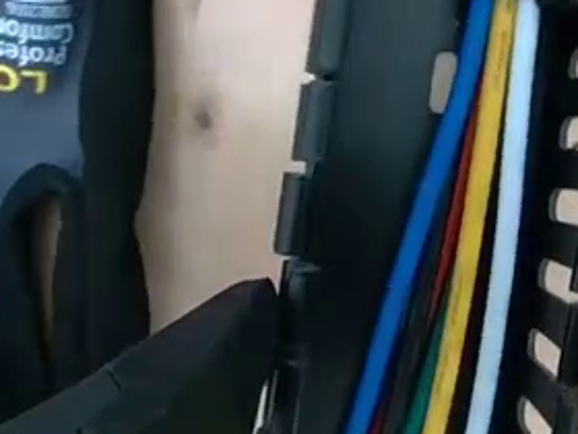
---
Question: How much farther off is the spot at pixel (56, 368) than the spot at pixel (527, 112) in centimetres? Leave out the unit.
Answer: 3.2

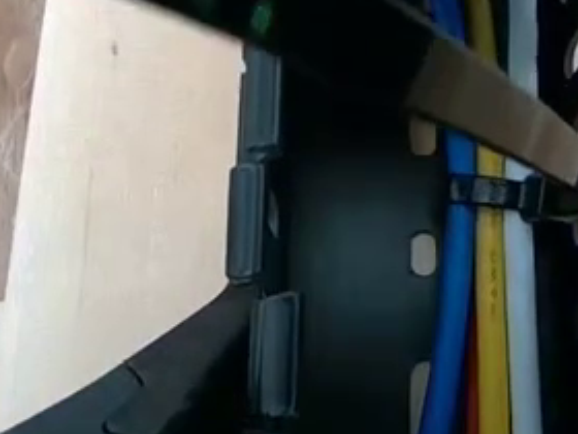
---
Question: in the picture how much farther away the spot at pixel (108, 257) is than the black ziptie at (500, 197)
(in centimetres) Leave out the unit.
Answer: 3.4

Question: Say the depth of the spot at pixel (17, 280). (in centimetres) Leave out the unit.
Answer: 12.2

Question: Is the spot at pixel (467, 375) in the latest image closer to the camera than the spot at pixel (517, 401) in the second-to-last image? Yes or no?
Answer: yes

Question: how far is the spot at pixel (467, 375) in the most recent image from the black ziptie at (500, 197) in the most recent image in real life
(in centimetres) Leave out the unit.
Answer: 2.5

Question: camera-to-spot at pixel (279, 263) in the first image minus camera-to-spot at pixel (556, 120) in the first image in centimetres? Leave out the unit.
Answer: 3.7

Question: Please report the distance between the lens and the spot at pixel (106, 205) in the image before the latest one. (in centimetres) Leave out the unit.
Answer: 13.9

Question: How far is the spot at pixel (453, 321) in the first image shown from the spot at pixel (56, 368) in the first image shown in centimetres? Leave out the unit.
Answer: 8.2

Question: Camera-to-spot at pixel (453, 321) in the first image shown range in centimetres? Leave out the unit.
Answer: 11.6

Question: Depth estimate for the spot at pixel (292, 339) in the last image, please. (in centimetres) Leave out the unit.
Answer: 7.9

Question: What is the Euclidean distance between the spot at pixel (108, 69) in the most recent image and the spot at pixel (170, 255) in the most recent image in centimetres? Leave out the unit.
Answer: 3.7

